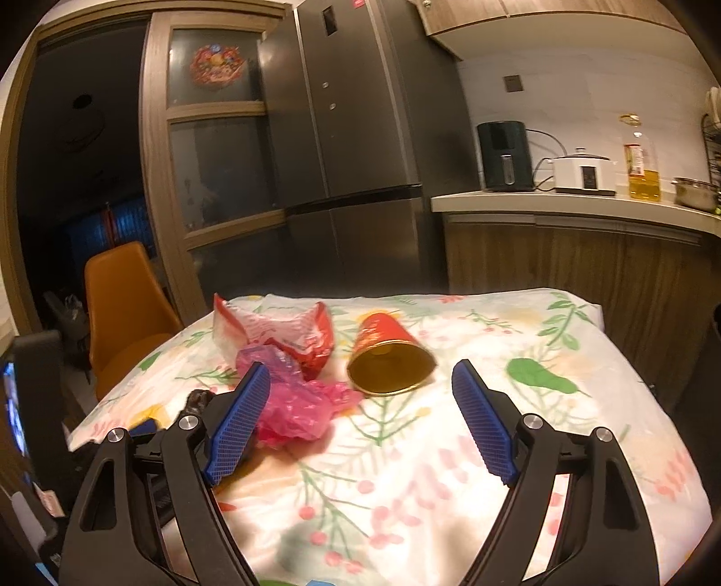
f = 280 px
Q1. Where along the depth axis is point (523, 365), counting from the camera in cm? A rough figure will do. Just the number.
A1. 26

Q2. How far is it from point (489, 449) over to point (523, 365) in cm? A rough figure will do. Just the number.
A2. 24

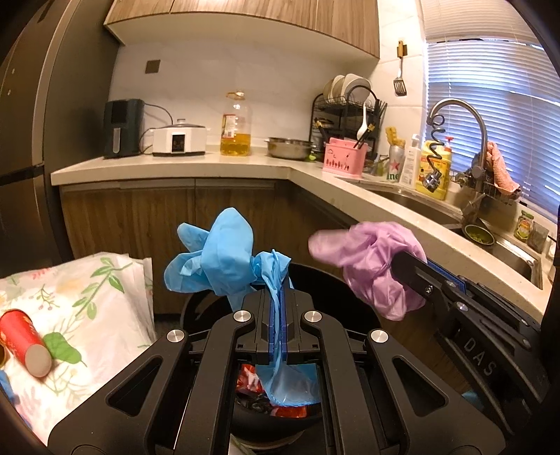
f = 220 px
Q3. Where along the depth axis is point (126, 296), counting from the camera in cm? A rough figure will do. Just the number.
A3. 29

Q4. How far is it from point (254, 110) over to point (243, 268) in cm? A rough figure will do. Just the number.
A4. 127

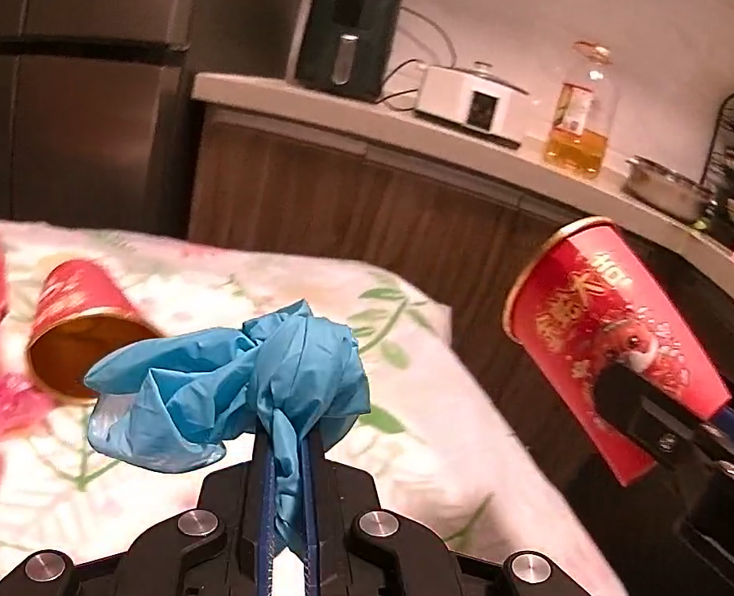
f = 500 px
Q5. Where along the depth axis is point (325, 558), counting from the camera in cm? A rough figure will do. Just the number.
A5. 7

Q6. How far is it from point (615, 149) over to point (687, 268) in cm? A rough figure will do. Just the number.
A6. 64

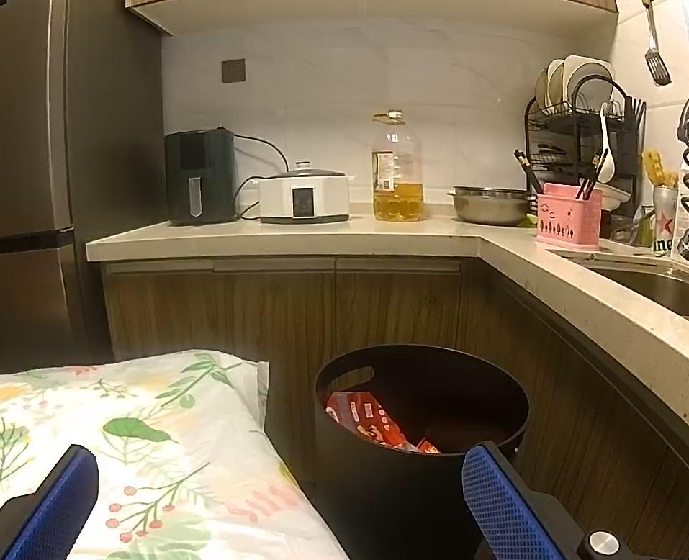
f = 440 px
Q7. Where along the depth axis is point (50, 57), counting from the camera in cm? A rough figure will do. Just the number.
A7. 80

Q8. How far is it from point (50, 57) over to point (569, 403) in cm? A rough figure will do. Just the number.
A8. 125

